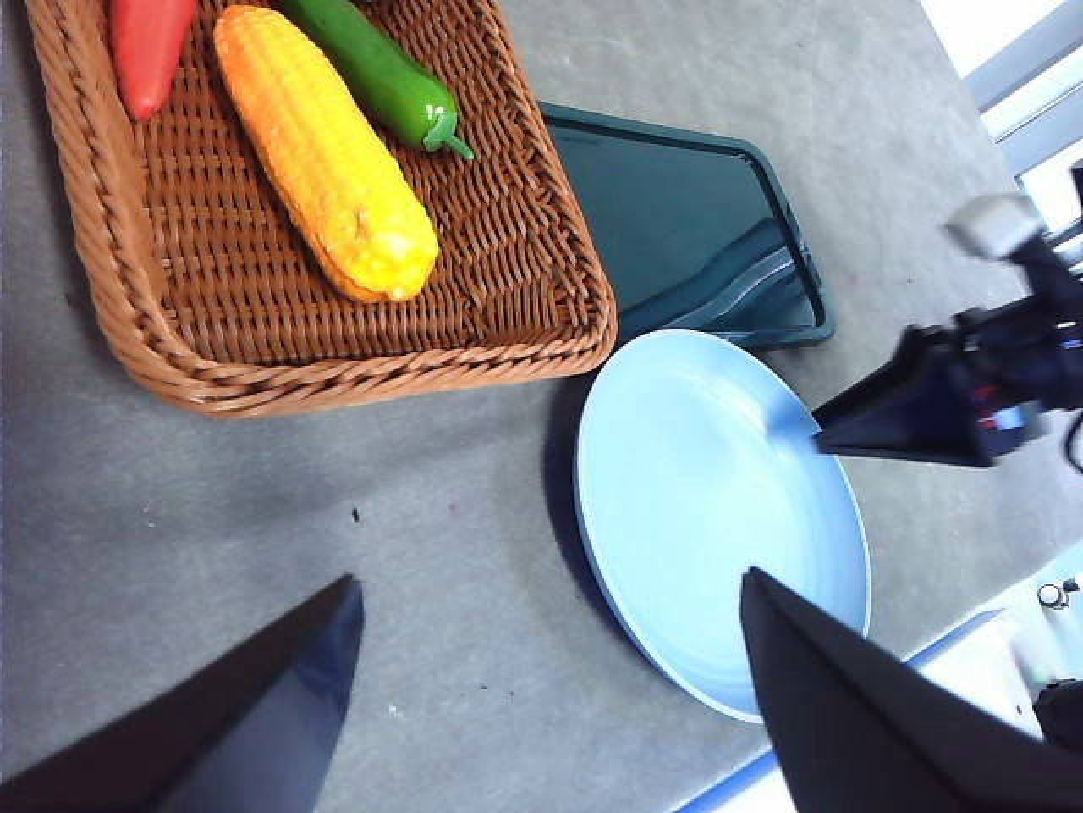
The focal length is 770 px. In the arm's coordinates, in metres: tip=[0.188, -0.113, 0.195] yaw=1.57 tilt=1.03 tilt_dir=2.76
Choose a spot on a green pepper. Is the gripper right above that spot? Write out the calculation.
Green pepper: at (379, 78)
Going straight down, the gripper lands at: (269, 749)
Gap right in the picture ≈ -0.017 m (measured in the arm's xy plane; from this camera angle, the point appears right of the landing spot)
Gap up in the picture ≈ 0.269 m
Picture right, in the arm's axes = (cos(yaw), sin(yaw)) = (cos(1.57), sin(1.57)) = (0.001, 1.000)
Picture up, in the arm's axes = (-sin(yaw), cos(yaw)) = (-1.000, 0.001)
Move = gap right · picture right + gap up · picture up = -0.017 · (0.001, 1.000) + 0.269 · (-1.000, 0.001) = (-0.269, -0.017) m
Target = tip + move = (0.188, -0.113) + (-0.269, -0.017) = (-0.081, -0.130) m
Length of the move = √((-0.269)² + (-0.017)²) = 0.270 m
Lined up (within 0.02 m)? 0.270 ≥ 0.02, so no
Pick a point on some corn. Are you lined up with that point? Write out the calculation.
Corn: at (324, 154)
Going straight down, the gripper lands at: (269, 749)
Gap right in the picture ≈ -0.035 m (measured in the arm's xy plane; from this camera angle, the point appears right of the landing spot)
Gap up in the picture ≈ 0.196 m
Picture right, in the arm's axes = (cos(yaw), sin(yaw)) = (cos(1.57), sin(1.57)) = (0.001, 1.000)
Picture up, in the arm's axes = (-sin(yaw), cos(yaw)) = (-1.000, 0.001)
Move = gap right · picture right + gap up · picture up = -0.035 · (0.001, 1.000) + 0.196 · (-1.000, 0.001) = (-0.196, -0.035) m
Target = tip + move = (0.188, -0.113) + (-0.196, -0.035) = (-0.008, -0.148) m
Length of the move = √((-0.196)² + (-0.035)²) = 0.199 m
Lined up (within 0.02 m)? 0.199 ≥ 0.02, so no
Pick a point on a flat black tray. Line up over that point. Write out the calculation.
Flat black tray: at (696, 221)
Going straight down, the gripper lands at: (269, 749)
Gap right in the picture ≈ 0.210 m
Gap up in the picture ≈ 0.336 m
Picture right, in the arm's axes = (cos(yaw), sin(yaw)) = (cos(1.57), sin(1.57)) = (0.001, 1.000)
Picture up, in the arm's axes = (-sin(yaw), cos(yaw)) = (-1.000, 0.001)
Move = gap right · picture right + gap up · picture up = 0.210 · (0.001, 1.000) + 0.336 · (-1.000, 0.001) = (-0.336, 0.210) m
Target = tip + move = (0.188, -0.113) + (-0.336, 0.210) = (-0.148, 0.097) m
Length of the move = √((-0.336)² + 0.210²) = 0.396 m
Already lined up (within 0.02 m)? 0.396 ≥ 0.02, so no
